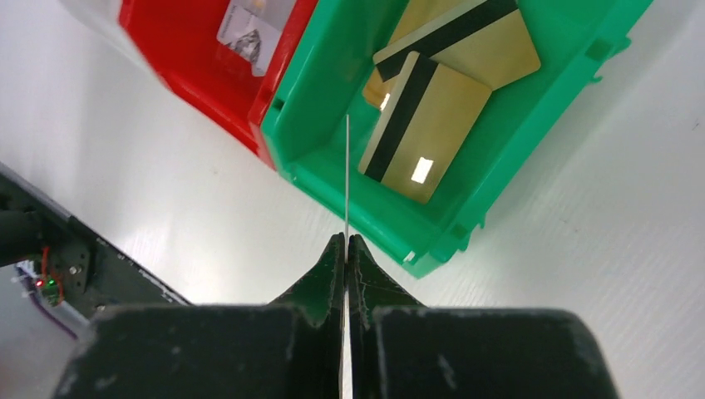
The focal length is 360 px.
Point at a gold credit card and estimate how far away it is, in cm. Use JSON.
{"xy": [439, 99], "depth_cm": 22.1}
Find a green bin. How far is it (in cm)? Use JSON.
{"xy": [319, 91], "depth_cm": 20.2}
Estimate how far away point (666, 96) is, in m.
0.188
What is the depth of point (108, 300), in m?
0.409
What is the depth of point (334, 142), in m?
0.260
